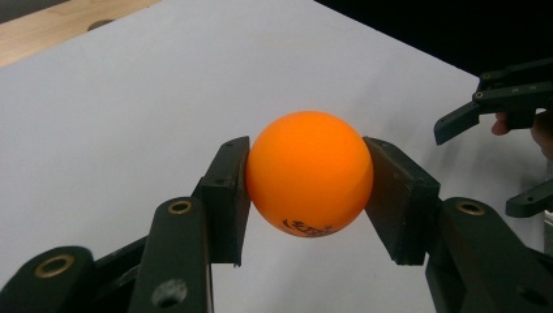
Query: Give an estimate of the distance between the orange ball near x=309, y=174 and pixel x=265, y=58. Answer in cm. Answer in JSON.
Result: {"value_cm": 29.7}
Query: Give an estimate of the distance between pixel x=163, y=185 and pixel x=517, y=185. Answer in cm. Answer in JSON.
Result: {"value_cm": 34.0}
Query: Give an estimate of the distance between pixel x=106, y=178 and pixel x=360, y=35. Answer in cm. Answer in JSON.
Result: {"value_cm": 36.2}
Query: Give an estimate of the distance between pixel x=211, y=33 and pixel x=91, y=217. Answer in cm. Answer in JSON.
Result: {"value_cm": 25.0}
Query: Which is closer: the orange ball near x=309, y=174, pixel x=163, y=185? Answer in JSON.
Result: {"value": "orange ball near x=309, y=174"}
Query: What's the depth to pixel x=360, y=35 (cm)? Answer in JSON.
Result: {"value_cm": 40.0}
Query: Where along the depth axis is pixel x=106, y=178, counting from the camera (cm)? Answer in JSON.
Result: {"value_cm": 22.1}
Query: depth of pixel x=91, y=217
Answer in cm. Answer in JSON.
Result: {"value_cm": 20.2}
